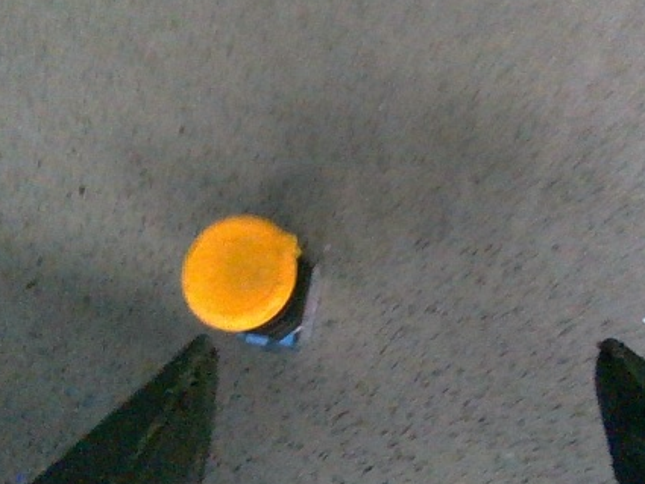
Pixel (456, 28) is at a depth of 28.5 cm.
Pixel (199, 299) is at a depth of 18.7 cm.
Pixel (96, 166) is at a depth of 28.9 cm.
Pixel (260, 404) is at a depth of 24.5 cm.
